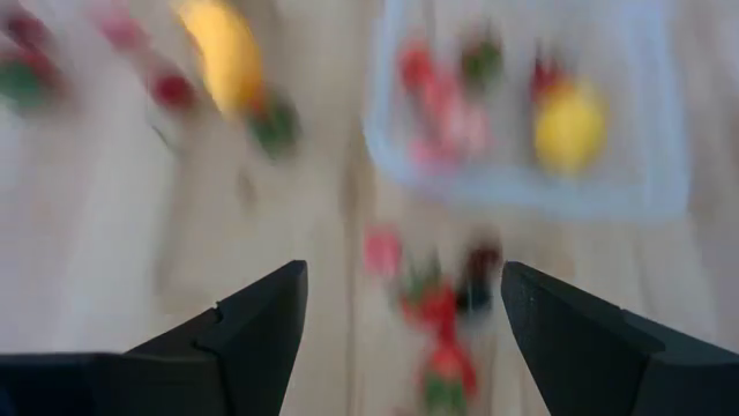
Input: Which is at a greater distance from the camera, the surface at (579, 222) or the surface at (706, 105)?
A. the surface at (579, 222)
B. the surface at (706, 105)
Output: B. the surface at (706, 105)
Input: Could you estimate how far the surface at (337, 311) is from the camera?
A. 36.8 cm
B. 21.9 cm
Output: B. 21.9 cm
Input: How far off is the surface at (386, 151) from whoever took this picture?
A. 17.4 cm
B. 25.2 cm
Output: B. 25.2 cm
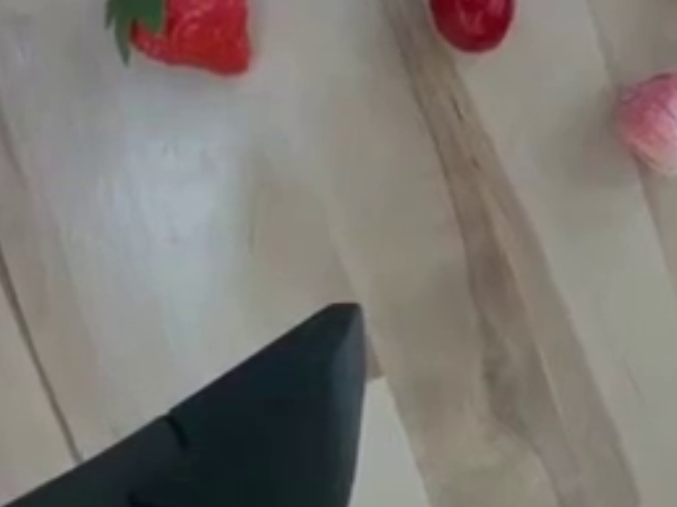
Input: Which is at a greater distance from the camera, the surface at (3, 249) or the surface at (275, 479)?
A. the surface at (3, 249)
B. the surface at (275, 479)
Output: A. the surface at (3, 249)
Input: Could you estimate how far the surface at (1, 440) is from the camera?
A. 12.3 cm
B. 25.3 cm
C. 52.2 cm
Output: B. 25.3 cm
Input: How far off is the surface at (584, 419) from whoever took this picture?
A. 24.7 cm
B. 37.8 cm
C. 58.0 cm
Output: A. 24.7 cm
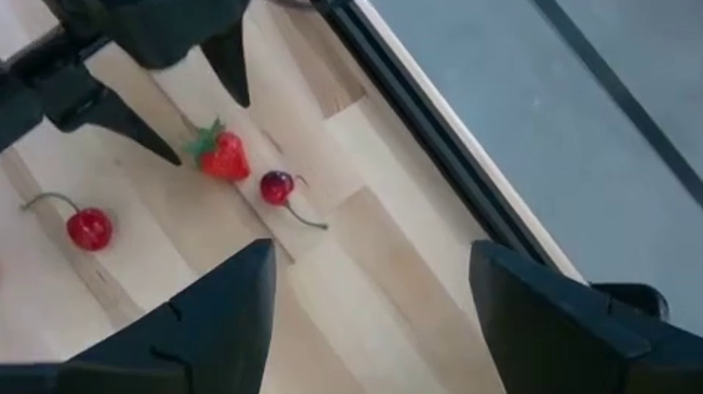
Input: Which is at a greater distance from the camera, the surface at (51, 245) or the surface at (199, 342)?
A. the surface at (51, 245)
B. the surface at (199, 342)
Output: A. the surface at (51, 245)
Input: Could you estimate how far the surface at (318, 248) is from the camera?
A. 33.0 cm
B. 56.9 cm
Output: A. 33.0 cm
Input: How far off is the surface at (604, 42) from whoever took this picture?
A. 59.7 cm
B. 165.7 cm
C. 276.2 cm
D. 99.4 cm
Output: B. 165.7 cm
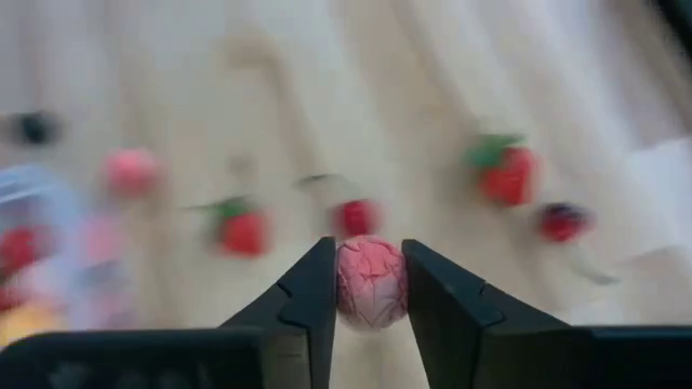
Input: Which is at a greater distance from the camera, the surface at (524, 320) or the surface at (235, 238)?
A. the surface at (524, 320)
B. the surface at (235, 238)
Output: B. the surface at (235, 238)
Input: Could you estimate how far the surface at (667, 292) is from the camera?
A. 9.0 cm
B. 2.0 cm
C. 4.2 cm
D. 19.2 cm
Output: D. 19.2 cm
Input: How far off is the surface at (127, 56) from whoever took this picture?
A. 6.0 cm
B. 12.5 cm
C. 26.0 cm
Output: C. 26.0 cm
